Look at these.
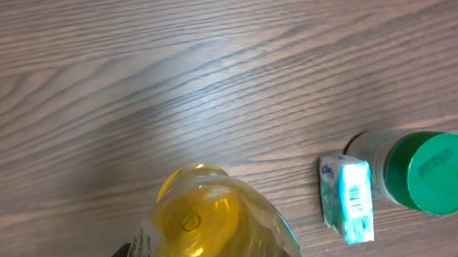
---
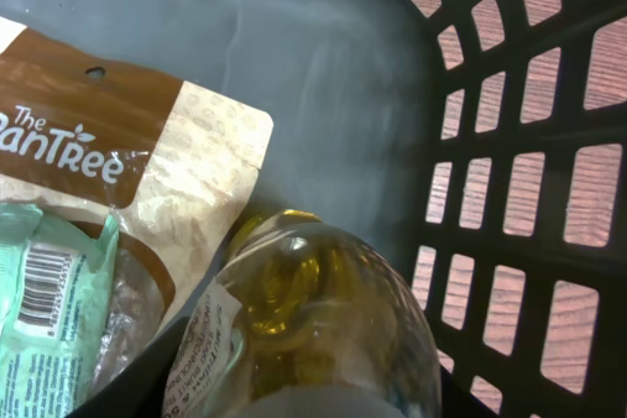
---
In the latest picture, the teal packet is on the left.
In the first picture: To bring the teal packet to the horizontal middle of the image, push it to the left.
